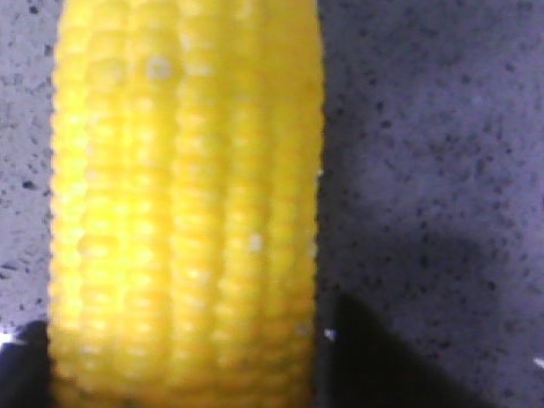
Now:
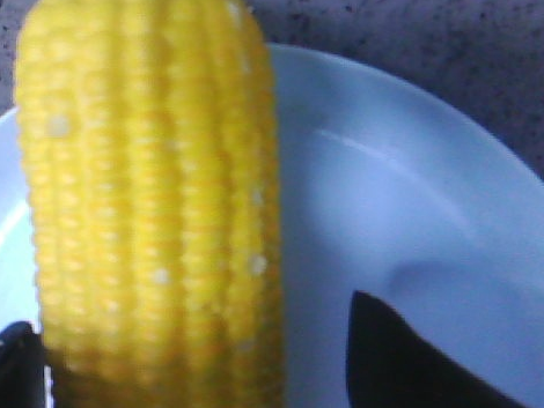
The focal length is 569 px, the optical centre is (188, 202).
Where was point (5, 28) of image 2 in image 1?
out of view
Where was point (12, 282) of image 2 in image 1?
out of view
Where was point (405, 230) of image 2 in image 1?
out of view
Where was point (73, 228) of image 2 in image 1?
moved
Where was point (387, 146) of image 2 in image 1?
out of view
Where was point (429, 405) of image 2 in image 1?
on the gripper
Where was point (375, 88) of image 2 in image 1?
out of view
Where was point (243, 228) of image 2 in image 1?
moved
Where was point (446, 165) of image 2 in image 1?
out of view
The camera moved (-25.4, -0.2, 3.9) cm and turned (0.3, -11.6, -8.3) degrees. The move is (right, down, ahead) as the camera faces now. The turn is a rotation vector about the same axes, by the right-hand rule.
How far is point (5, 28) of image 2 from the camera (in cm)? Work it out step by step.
In image 1: out of view, so can't triangulate
Estimated depth ~ 17.2 cm
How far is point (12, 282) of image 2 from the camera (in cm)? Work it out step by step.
In image 1: out of view, so can't triangulate
Estimated depth ~ 16.2 cm
